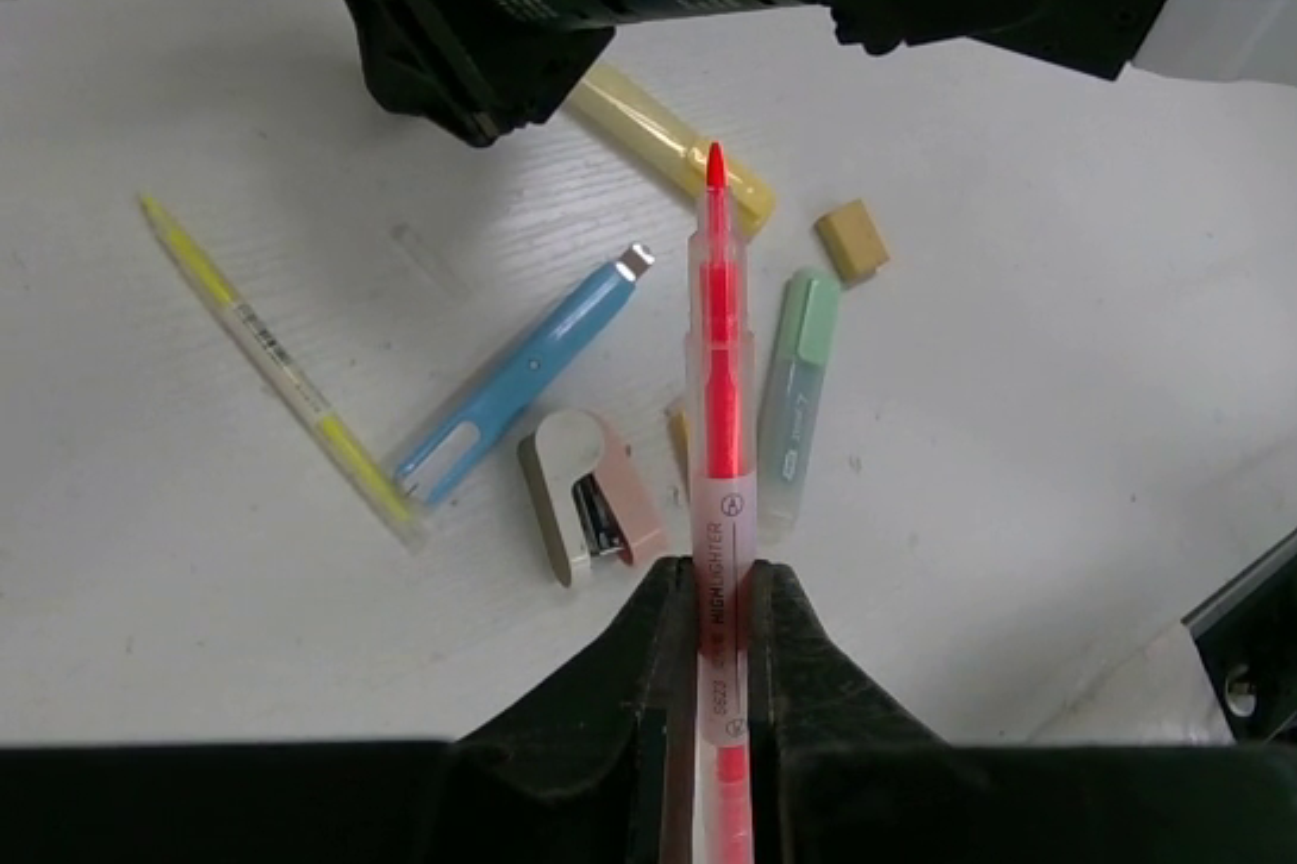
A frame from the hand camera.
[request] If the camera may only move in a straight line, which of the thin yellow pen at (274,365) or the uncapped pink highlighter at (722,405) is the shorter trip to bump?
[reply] The uncapped pink highlighter.
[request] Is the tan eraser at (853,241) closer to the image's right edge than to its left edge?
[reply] Yes.
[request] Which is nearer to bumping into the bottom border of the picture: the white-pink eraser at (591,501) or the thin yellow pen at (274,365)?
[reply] The white-pink eraser.
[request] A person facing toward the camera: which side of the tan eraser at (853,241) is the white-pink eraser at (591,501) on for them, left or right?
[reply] Right.
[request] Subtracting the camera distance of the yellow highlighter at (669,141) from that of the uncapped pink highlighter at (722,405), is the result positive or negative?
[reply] Negative.
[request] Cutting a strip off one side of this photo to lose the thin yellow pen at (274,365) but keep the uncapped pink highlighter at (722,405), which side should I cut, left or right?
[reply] Left.
